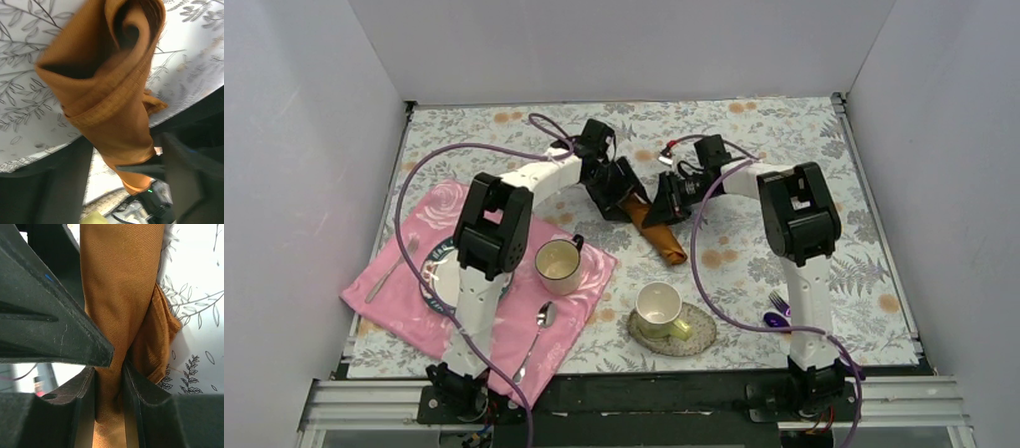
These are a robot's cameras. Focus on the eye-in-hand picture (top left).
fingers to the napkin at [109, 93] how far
2.6 in

